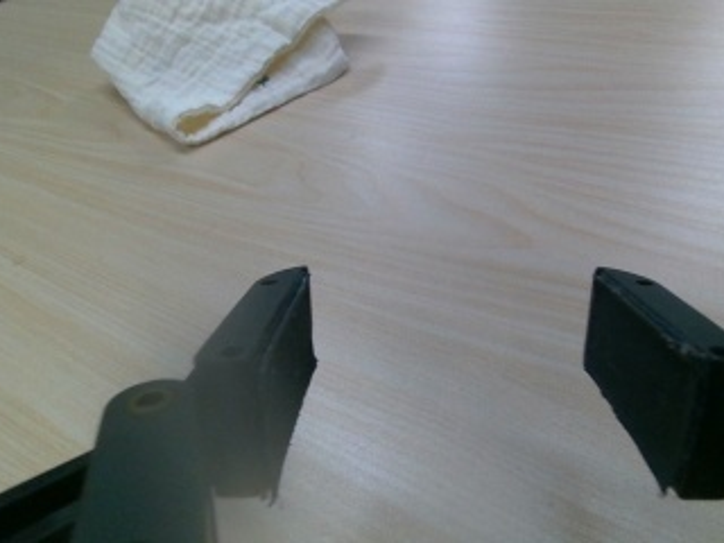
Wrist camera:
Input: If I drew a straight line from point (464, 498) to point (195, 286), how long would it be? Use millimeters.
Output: The estimated distance from point (195, 286) to point (464, 498) is 129 mm.
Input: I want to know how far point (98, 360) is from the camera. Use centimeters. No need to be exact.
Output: Point (98, 360) appears at a camera distance of 18 cm.
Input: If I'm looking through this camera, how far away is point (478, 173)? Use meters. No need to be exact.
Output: Point (478, 173) appears at a camera distance of 0.21 m.
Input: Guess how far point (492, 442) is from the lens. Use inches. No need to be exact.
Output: The distance between the lens and point (492, 442) is 5 in.
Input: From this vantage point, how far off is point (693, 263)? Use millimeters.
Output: The estimated depth of point (693, 263) from the camera is 159 mm.
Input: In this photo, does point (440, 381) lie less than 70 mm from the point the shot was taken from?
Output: No
